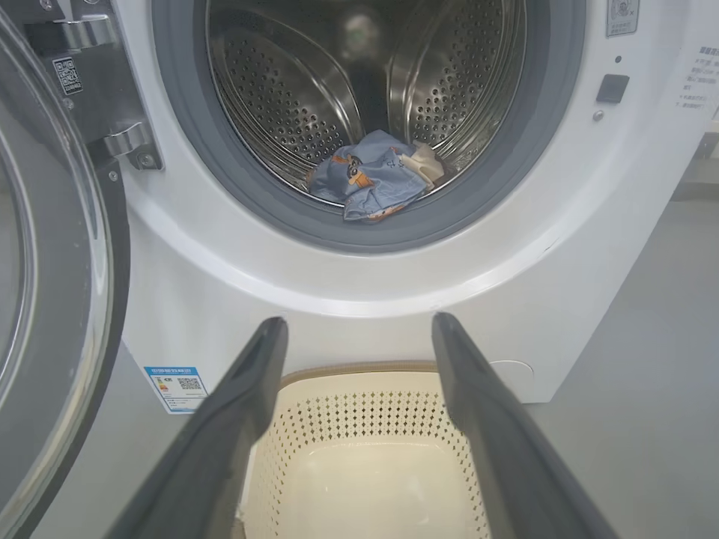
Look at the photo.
Q: how far away is the point at [381, 391] from the hinge @ [114, 134]
Use cm.
A: 39.7
Q: Distance of the point at [472, 206] from the lens in cm?
A: 35.4
Q: Pick the farther one: the hinge @ [114, 134] or the point at [356, 416].
A: point at [356, 416]
Q: What depth does the camera see the point at [413, 209] at in cm?
A: 39.7
